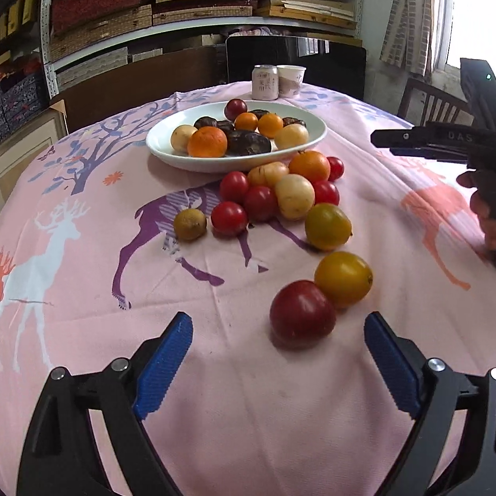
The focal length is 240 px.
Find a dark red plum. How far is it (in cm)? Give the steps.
Pixel: (302, 313)
Edges: (279, 291), (317, 343)
Span in pixels = √((317 − 279)² + (343 − 291)²) = 64 px
True span ≈ 3.7 cm
Depth = focal length × true span ÷ span in pixels = 240 × 3.7 ÷ 64 = 13.9 cm
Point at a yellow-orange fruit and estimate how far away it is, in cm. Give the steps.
Pixel: (343, 277)
Edges: (325, 255), (362, 298)
Span in pixels = √((362 − 325)² + (298 − 255)²) = 57 px
True span ≈ 3.7 cm
Depth = focal length × true span ÷ span in pixels = 240 × 3.7 ÷ 57 = 15.6 cm
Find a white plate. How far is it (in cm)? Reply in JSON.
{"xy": [238, 159], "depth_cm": 22.4}
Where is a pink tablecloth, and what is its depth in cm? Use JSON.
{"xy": [242, 406], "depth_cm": 11.6}
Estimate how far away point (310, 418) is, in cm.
11.1
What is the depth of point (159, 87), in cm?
90.0
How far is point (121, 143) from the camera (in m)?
0.348
